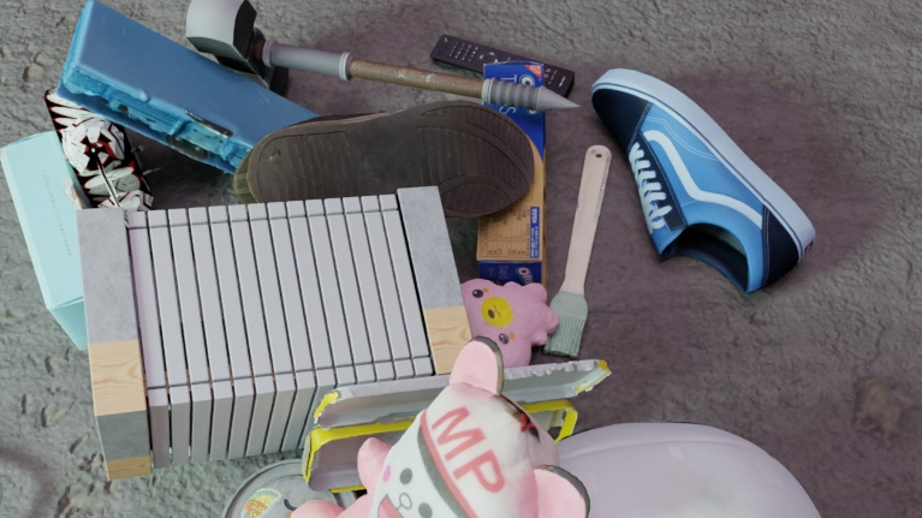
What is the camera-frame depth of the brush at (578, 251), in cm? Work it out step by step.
Edge pixels: (593, 145), (562, 356)
True size across the view ≈ 18.3 cm
Size in pixels = sqrt((593 - 562)^2 + (356 - 145)^2) = 213 px
Focal length ≈ 1100 px
Depth = focal length * true size / size in pixels = 1100 * 18.3 / 213 = 94.5 cm
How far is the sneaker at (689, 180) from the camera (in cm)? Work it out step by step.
Edge pixels: (592, 84), (783, 277)
True size across the view ≈ 22.9 cm
Size in pixels = sqrt((783 - 592)^2 + (277 - 84)^2) = 272 px
Depth = focal length * true size / size in pixels = 1100 * 22.9 / 272 = 92.6 cm
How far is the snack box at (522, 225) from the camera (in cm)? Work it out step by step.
Edge pixels: (512, 62), (512, 282)
True size across the view ≈ 18.9 cm
Size in pixels = 282 - 62 = 220 px
Depth = focal length * true size / size in pixels = 1100 * 18.9 / 220 = 94.5 cm
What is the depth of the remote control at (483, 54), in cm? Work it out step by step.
Edge pixels: (432, 47), (574, 82)
True size across the view ≈ 13.6 cm
Size in pixels = sqrt((574 - 432)^2 + (82 - 47)^2) = 146 px
Depth = focal length * true size / size in pixels = 1100 * 13.6 / 146 = 102.5 cm
